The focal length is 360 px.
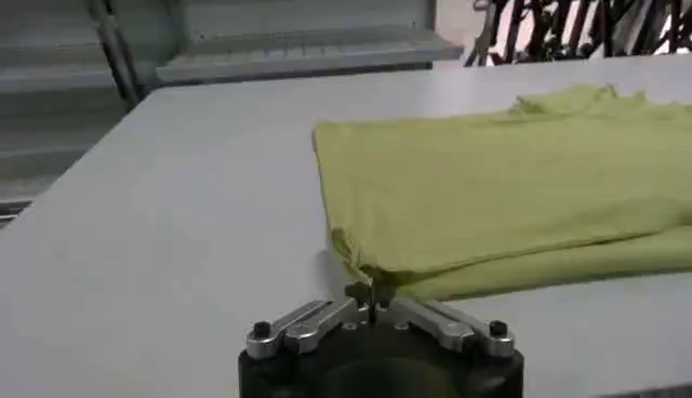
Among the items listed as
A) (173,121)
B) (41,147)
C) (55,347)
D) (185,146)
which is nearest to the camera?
(55,347)

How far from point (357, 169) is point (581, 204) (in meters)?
0.194

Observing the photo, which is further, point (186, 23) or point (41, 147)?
point (41, 147)

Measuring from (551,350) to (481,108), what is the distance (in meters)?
0.375

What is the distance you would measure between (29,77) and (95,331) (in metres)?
1.158

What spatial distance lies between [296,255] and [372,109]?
0.304m

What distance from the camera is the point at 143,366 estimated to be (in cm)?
19.3

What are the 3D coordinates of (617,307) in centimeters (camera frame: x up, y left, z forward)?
(-6.3, -16.3, 21.2)

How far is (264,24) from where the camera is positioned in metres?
1.288

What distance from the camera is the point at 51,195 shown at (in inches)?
13.55

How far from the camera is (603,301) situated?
0.216 meters

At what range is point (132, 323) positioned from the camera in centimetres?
21.6

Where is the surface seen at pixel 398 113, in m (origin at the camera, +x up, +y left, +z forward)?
(0.124, -0.070, 0.488)

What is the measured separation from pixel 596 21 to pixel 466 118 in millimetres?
1329

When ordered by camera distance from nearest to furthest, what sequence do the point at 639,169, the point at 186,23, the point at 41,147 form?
the point at 639,169 < the point at 186,23 < the point at 41,147

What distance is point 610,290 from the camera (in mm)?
224

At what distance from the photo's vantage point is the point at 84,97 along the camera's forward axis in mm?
1323

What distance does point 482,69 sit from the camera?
25.77 inches

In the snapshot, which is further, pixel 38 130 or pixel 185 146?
pixel 38 130

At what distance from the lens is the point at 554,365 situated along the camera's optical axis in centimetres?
18.4

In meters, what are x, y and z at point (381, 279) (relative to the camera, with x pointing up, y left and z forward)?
(-0.048, -0.022, 0.225)

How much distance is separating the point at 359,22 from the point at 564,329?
4.436 ft

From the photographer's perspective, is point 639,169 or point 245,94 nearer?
point 639,169
